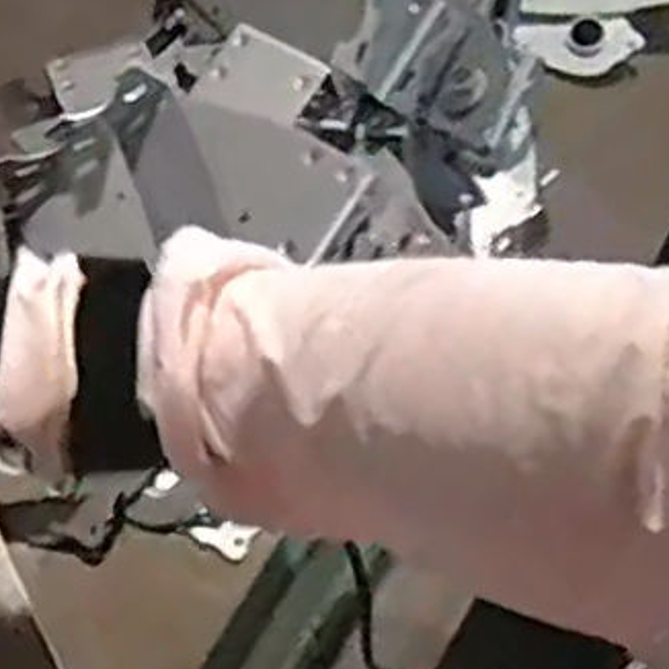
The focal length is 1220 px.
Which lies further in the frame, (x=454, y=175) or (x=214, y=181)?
(x=454, y=175)

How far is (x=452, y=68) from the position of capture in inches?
26.06

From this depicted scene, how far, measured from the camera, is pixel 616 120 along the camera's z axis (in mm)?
803

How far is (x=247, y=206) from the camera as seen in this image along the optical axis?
1.972ft

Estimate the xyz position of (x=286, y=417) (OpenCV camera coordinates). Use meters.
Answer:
(-0.014, 0.024, 0.355)

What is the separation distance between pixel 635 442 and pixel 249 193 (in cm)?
31.6

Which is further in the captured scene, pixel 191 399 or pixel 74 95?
pixel 74 95

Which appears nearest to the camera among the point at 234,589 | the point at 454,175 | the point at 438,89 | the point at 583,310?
the point at 583,310

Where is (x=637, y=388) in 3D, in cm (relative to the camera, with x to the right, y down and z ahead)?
(7.8, 1.4, 32.4)

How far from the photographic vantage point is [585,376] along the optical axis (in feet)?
1.071

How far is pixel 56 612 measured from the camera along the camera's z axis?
565 millimetres

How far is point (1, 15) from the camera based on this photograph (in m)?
0.813

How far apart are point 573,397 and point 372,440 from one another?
0.058 meters

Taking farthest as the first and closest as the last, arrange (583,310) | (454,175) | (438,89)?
(454,175) → (438,89) → (583,310)

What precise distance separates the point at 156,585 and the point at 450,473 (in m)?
0.263

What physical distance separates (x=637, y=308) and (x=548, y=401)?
0.109 ft

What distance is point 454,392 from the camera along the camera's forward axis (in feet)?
1.105

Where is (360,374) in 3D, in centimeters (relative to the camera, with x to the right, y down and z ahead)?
(0.7, 1.1, 34.3)

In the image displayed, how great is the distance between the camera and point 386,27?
2.101 ft

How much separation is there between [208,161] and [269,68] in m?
0.069

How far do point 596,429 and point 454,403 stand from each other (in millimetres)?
37

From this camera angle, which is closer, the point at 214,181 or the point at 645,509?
the point at 645,509

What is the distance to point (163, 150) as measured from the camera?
603mm
